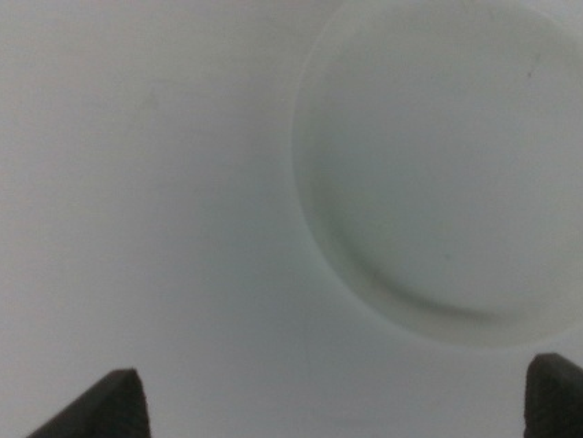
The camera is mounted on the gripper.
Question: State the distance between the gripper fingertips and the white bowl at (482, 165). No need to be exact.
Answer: 0.21 meters from the fingertips.

